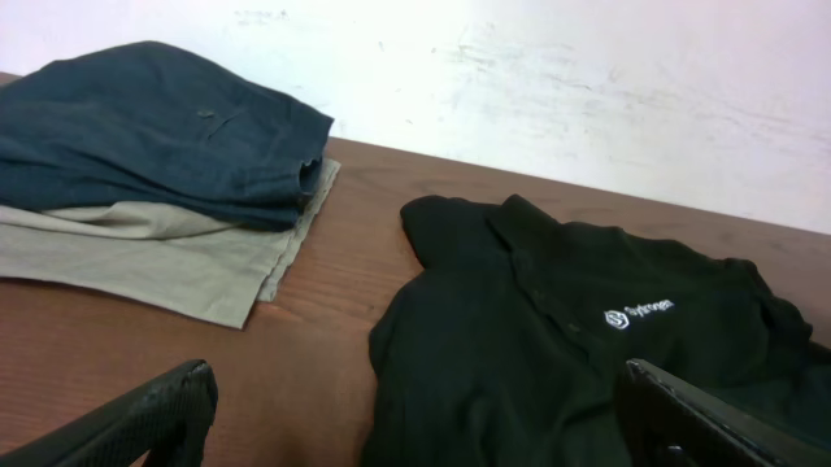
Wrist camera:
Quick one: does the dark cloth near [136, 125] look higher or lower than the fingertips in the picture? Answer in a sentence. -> In the picture, the dark cloth near [136, 125] appears higher than the fingertips.
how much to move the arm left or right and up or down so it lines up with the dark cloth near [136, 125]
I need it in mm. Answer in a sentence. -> That's 222 millimeters to the left and 5 millimeters up.
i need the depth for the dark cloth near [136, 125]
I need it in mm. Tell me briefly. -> Looks like 330 millimeters.
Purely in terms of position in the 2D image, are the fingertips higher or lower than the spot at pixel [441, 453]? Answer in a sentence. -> In the 2D image, the fingertips appear higher than the spot at pixel [441, 453].
